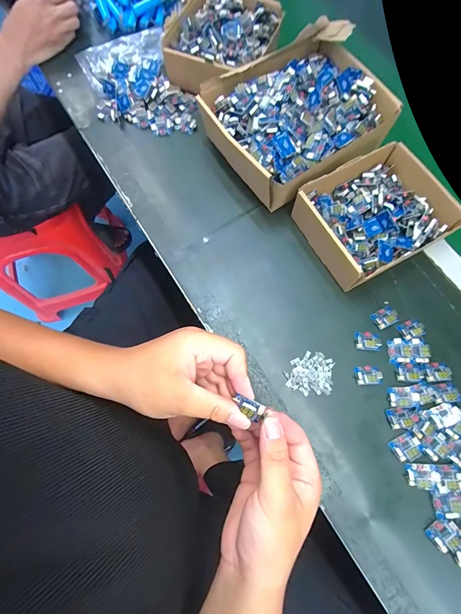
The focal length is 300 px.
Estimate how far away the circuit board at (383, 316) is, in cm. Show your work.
Edges: (374, 324), (395, 311)
True span: about 3.1 cm
Span in the image = sqrt((395 - 374)^2 + (324 - 311)^2) = 25 px
Distance = focal length * true span / span in the image = 300 * 3.1 / 25 = 37.2 cm
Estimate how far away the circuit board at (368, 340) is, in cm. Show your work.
Edges: (354, 341), (381, 341)
True span: about 3.3 cm
Span in the image = 381 - 354 = 27 px
Distance = focal length * true span / span in the image = 300 * 3.3 / 27 = 36.7 cm
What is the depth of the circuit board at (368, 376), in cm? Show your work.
Edges: (354, 375), (382, 375)
True span: about 3.3 cm
Span in the image = 382 - 354 = 28 px
Distance = focal length * true span / span in the image = 300 * 3.3 / 28 = 35.4 cm
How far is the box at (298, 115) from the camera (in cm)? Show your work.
Edges: (224, 158), (368, 70)
True span: about 23.5 cm
Span in the image = sqrt((368 - 224)^2 + (158 - 70)^2) = 169 px
Distance = focal length * true span / span in the image = 300 * 23.5 / 169 = 41.7 cm
